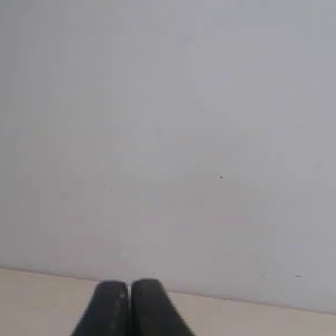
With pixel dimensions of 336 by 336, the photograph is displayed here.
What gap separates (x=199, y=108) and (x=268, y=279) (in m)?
0.23

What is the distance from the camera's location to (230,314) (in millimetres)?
697

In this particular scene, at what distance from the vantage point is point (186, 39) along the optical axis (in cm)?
67.7

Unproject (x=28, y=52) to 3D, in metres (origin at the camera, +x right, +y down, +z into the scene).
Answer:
(-0.189, -0.157, 0.747)

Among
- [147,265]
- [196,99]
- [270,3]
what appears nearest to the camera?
[270,3]

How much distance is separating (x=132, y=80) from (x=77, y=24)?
0.10 meters

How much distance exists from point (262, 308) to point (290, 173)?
0.17 metres

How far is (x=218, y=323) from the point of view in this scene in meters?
0.68

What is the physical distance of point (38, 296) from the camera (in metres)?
0.76

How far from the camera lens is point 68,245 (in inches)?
31.57

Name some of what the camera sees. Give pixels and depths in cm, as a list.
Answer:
- plain wall [100, 87]: 72.7 cm

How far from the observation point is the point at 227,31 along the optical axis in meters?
0.66

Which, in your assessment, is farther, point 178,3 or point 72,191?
point 72,191

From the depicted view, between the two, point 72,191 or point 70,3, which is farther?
point 72,191

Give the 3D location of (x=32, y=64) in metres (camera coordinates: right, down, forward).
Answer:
(-0.185, -0.142, 0.749)

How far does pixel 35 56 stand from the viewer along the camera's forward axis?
0.74 m

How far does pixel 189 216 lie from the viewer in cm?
72.9

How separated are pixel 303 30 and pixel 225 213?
23.6 centimetres
